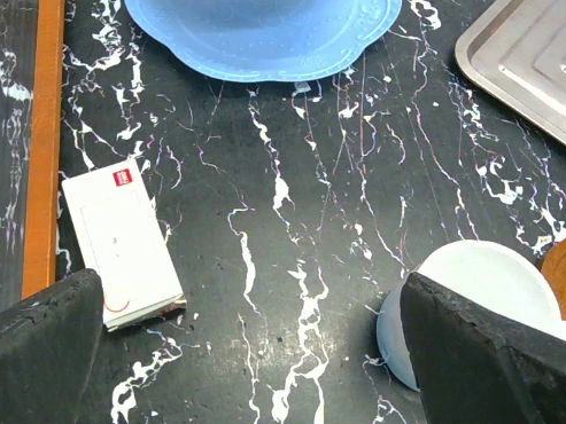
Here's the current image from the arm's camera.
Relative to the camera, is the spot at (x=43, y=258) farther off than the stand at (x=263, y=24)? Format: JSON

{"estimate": false}

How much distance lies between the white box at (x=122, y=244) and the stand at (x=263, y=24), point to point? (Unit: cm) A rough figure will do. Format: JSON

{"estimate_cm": 25}

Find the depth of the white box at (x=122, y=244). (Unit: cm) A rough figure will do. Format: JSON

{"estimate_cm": 33}

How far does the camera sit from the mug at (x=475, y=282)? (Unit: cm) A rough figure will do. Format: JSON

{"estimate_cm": 30}

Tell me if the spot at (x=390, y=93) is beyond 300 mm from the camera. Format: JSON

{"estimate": true}

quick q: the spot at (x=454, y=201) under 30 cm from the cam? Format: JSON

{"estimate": false}

